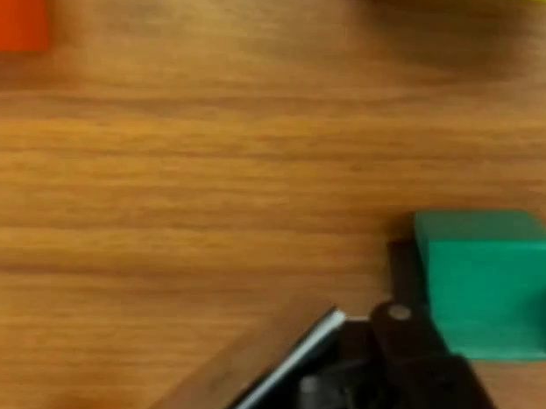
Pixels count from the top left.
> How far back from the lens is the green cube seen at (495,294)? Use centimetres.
About 14.0 centimetres
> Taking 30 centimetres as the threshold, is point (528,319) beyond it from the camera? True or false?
False
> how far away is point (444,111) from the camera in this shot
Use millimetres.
About 165 millimetres
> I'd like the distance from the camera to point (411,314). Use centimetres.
About 12.1 centimetres
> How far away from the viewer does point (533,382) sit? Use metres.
About 0.180 metres
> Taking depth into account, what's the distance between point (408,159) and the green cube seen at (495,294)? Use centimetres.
About 4.6 centimetres
